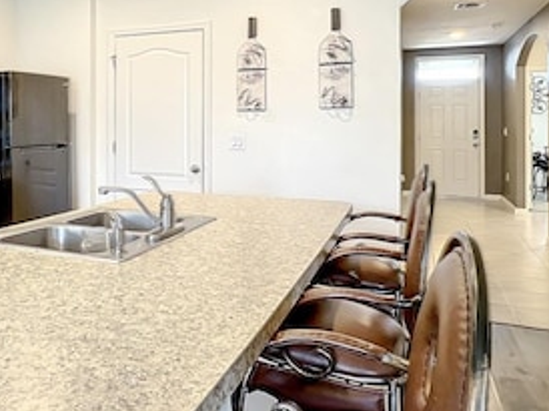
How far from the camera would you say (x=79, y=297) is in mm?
1236

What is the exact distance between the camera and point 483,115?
1022 cm

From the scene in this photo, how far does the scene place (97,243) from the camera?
6.66ft

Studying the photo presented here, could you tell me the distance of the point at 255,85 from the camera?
426 centimetres

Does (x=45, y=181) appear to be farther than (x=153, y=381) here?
Yes

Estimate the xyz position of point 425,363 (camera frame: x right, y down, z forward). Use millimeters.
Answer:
(247, 269, 1147)

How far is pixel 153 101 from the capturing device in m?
4.46

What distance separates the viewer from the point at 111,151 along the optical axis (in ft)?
15.1

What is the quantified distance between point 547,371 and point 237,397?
242cm

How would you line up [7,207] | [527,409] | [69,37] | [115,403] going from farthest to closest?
[69,37] > [7,207] > [527,409] > [115,403]

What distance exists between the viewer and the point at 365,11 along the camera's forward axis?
400 cm

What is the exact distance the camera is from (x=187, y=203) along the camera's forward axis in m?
2.76

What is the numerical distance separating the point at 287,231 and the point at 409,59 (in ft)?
28.2

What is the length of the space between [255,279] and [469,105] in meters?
9.50

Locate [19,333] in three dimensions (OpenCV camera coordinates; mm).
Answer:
(-470, 237, 994)

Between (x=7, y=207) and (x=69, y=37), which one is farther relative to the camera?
(x=69, y=37)

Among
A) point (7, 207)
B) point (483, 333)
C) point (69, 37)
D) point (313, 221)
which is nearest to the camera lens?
point (483, 333)

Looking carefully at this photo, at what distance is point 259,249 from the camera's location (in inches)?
73.5

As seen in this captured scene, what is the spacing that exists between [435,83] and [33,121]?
7.97 metres

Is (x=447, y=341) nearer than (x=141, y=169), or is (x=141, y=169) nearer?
(x=447, y=341)

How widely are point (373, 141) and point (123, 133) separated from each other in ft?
6.47

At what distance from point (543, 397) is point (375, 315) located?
1497 mm

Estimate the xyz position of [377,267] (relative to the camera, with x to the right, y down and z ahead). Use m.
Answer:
(0.40, 0.24, 2.66)
